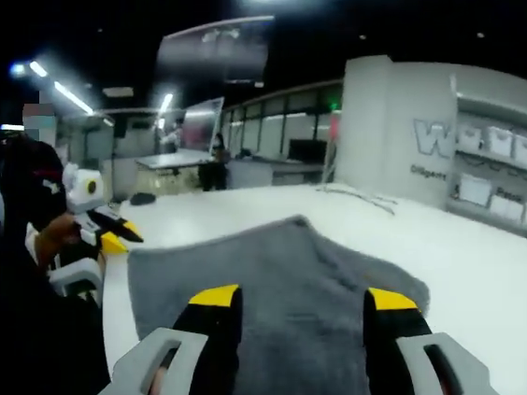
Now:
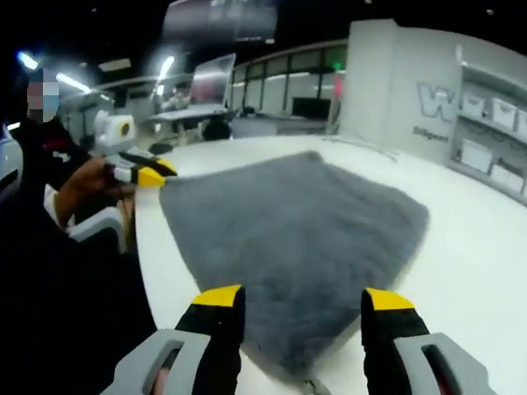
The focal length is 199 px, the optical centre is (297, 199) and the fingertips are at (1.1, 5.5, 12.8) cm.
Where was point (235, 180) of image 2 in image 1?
[208, 259]
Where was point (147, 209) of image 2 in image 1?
[113, 283]
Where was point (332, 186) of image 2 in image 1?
[317, 266]
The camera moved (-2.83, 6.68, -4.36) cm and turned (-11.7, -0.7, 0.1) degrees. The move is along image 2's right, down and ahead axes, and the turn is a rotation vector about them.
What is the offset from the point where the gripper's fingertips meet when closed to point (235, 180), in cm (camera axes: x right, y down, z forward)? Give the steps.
Same point in image 1: (208, 259)
Lens distortion: too large to triangulate
Estimated depth ≈ 33.5 cm
Right of the camera ≈ -10.7 cm
Down from the camera ≈ -3.3 cm
From the fingertips = (right, down, depth) - fingertips = (-10.7, -3.3, 33.5) - (1.1, 5.5, 12.8) = (-11.8, -8.8, 20.7) cm
Between the fingers? no
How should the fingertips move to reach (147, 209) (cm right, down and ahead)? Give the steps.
Same point in image 1: (113, 283)
Lens distortion: too large to triangulate
Estimated depth ≈ 23.7 cm
Right of the camera ≈ -22.6 cm
Down from the camera ≈ 1.5 cm
From the fingertips = (right, down, depth) - fingertips = (-22.6, 1.5, 23.7) - (1.1, 5.5, 12.8) = (-23.7, -4.0, 10.9) cm
Between the fingers? no
